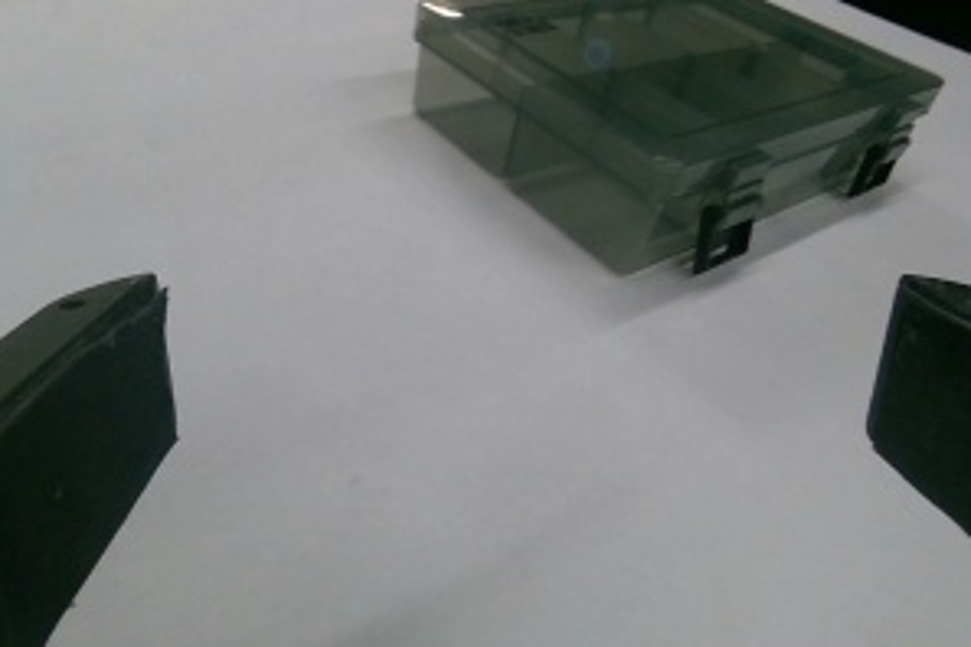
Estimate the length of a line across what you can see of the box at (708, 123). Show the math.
Physical size ~ 20.1 cm
Opposite edges: (447, 135), (921, 115)
Size in pixels = sqrt((921 - 447)**2 + (135 - 115)**2) = 474 px
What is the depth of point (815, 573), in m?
0.165
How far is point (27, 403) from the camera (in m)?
0.063
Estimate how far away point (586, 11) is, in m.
0.317
